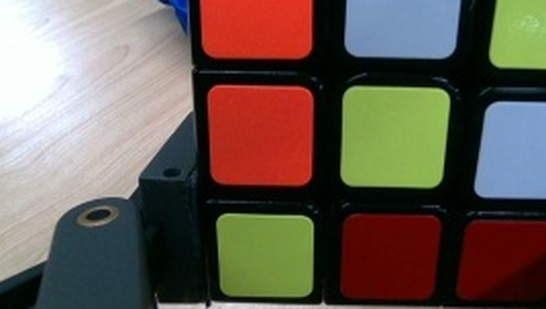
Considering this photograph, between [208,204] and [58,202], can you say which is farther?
[58,202]

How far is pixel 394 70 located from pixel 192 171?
38mm

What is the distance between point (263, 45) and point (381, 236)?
0.121 ft

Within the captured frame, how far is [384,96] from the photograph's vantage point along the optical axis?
2.53 inches

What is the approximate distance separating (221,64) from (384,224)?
0.04 meters

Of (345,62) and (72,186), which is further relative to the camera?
(72,186)

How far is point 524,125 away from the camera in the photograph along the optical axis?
0.06 m

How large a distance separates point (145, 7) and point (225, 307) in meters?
0.23

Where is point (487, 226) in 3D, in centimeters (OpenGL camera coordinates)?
(3.6, -1.2, -7.0)

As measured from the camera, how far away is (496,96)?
0.204ft

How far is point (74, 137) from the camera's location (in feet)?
0.80

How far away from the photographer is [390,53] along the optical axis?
0.202 feet

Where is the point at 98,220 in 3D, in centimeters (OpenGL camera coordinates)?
(-2.7, -1.0, -7.5)

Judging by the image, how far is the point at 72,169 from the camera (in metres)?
0.23

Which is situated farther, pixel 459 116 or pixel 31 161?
pixel 31 161

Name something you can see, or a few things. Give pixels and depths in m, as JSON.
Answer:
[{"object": "cube", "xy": [394, 118], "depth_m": 0.066}]

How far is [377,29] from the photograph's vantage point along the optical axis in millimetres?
61

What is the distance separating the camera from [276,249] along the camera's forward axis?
0.254 ft
